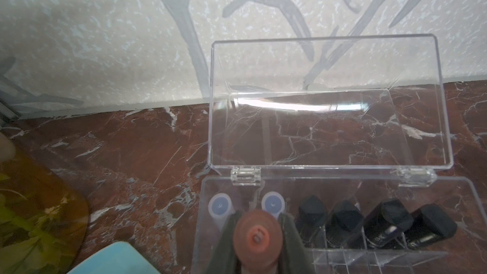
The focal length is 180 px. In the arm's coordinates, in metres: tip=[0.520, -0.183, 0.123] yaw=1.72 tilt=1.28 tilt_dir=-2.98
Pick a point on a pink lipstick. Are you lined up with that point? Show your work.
Pink lipstick: pixel (257, 236)
Spot straight below the gripper: (262, 269)
Error right in the picture ≈ 0.000 m
Error up in the picture ≈ -0.013 m (measured parallel to the ground, though from here the point appears above the landing spot)
Picture right, in the arm's axes = (cos(yaw), sin(yaw)) = (cos(1.72), sin(1.72)) = (-0.149, 0.989)
Picture up, in the arm's axes = (-sin(yaw), cos(yaw)) = (-0.989, -0.149)
Move = error right × picture right + error up × picture up = 0.000 × (-0.149, 0.989) + (-0.013) × (-0.989, -0.149) = (0.013, 0.002) m
Goal = tip + move = (0.520, -0.183) + (0.013, 0.002) = (0.533, -0.181) m
Distance to move = √(0.013² + 0.002²) = 0.013 m
Lined up (within 0.02 m)? 0.013 < 0.02, so yes
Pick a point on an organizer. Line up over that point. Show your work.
Organizer: pixel (409, 263)
Spot straight below the gripper: (262, 269)
Error right in the picture ≈ 0.136 m
Error up in the picture ≈ 0.004 m
Picture right, in the arm's axes = (cos(yaw), sin(yaw)) = (cos(1.72), sin(1.72)) = (-0.149, 0.989)
Picture up, in the arm's axes = (-sin(yaw), cos(yaw)) = (-0.989, -0.149)
Move = error right × picture right + error up × picture up = 0.136 × (-0.149, 0.989) + 0.004 × (-0.989, -0.149) = (-0.024, 0.134) m
Goal = tip + move = (0.520, -0.183) + (-0.024, 0.134) = (0.496, -0.049) m
Distance to move = √((-0.024)² + 0.134²) = 0.136 m
Already lined up (within 0.02 m)? 0.136 ≥ 0.02, so no
